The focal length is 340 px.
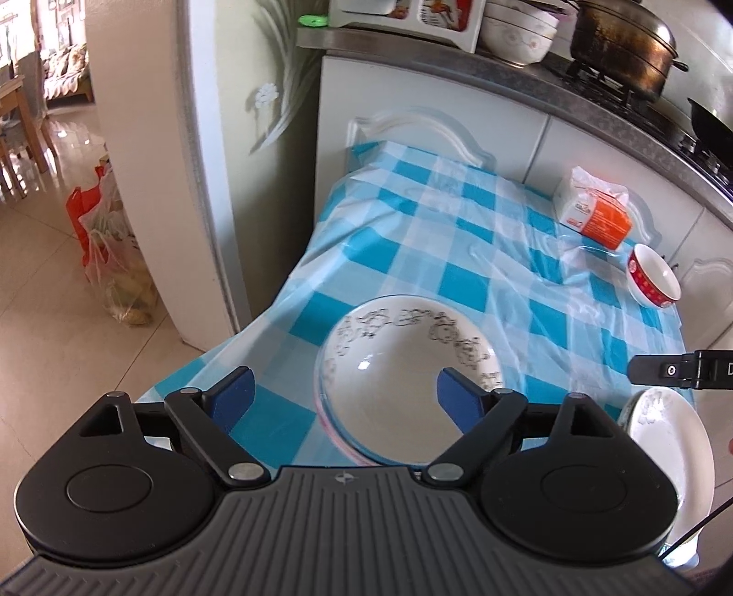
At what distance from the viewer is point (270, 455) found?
0.719 ft

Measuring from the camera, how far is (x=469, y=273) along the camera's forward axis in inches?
14.22

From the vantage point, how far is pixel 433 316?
0.791 feet

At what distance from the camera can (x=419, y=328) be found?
0.248m

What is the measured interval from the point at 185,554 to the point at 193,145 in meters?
0.452

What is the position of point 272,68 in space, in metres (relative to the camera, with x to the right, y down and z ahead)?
(-0.136, -0.392, 0.504)

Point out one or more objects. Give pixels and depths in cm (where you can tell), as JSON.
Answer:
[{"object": "plate", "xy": [669, 440]}, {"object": "pot", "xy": [623, 41]}, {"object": "table", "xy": [458, 256], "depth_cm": 37.6}]

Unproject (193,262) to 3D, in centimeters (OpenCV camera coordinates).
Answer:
(-28.2, -5.0, 57.2)

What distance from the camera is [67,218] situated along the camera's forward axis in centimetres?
120.3

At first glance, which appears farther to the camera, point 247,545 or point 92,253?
point 92,253

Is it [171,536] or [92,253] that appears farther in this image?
[92,253]

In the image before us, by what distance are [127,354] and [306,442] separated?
2.917 ft

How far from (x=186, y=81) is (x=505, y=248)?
0.446 metres

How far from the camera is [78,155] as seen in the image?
1624 millimetres

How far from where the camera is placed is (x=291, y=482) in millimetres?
56

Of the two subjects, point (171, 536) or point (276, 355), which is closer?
point (171, 536)

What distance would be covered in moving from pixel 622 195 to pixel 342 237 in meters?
0.473

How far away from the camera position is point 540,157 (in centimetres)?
48.0
